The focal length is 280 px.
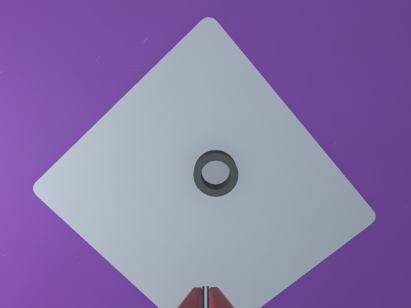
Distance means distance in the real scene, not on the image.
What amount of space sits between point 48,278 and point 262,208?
28.0 centimetres

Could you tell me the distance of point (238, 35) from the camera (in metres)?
0.292

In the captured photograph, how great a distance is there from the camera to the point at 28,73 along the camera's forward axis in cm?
30.3

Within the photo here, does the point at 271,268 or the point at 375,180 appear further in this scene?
the point at 271,268

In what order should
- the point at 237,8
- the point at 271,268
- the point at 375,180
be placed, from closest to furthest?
the point at 237,8 < the point at 375,180 < the point at 271,268

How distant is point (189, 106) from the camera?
1.003 feet

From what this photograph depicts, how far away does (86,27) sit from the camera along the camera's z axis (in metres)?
0.293

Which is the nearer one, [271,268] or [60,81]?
[60,81]

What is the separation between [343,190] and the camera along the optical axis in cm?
32.1

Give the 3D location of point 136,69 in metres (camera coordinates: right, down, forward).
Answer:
(-0.073, -0.089, 0.301)

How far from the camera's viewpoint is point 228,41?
0.292m

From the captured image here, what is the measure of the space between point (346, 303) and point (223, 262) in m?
0.168

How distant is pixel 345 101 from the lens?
304 mm

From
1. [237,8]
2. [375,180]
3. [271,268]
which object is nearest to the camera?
[237,8]

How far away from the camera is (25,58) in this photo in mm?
300

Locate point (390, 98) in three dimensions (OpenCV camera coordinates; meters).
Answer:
(0.200, -0.060, 0.302)

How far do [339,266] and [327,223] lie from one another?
0.061 m

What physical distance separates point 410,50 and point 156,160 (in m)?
0.294

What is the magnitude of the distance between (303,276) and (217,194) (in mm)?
159

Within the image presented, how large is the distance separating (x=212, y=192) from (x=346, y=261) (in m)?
0.191

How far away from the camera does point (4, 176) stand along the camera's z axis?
0.326m

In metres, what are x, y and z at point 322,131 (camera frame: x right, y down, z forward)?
(0.129, -0.024, 0.310)
